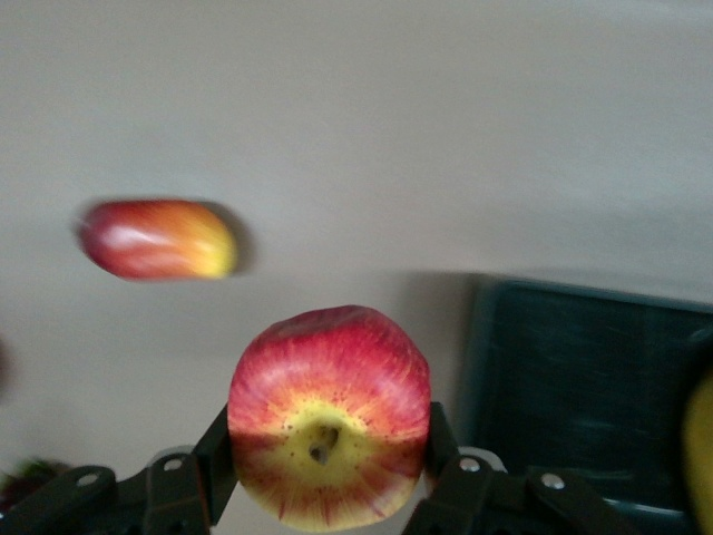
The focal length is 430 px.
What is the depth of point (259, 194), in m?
0.349
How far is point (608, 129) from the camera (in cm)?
31.4
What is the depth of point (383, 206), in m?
0.339
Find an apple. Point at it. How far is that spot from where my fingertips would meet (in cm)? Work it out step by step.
Where the fingertips would meet: pixel (332, 435), depth ≈ 16.4 cm
Apple: pixel (330, 396), depth ≈ 12.8 cm
Forward = object depth - fingertip depth = 12.8 - 16.4 = -3.6 cm
Right of the fingertips ≈ 0.2 cm
Down from the fingertips ≈ -2.5 cm
Straight-line distance = √(forward² + right² + down²) = √((-3.6)² + 0.2² + (-2.5)²) = 4.4 cm
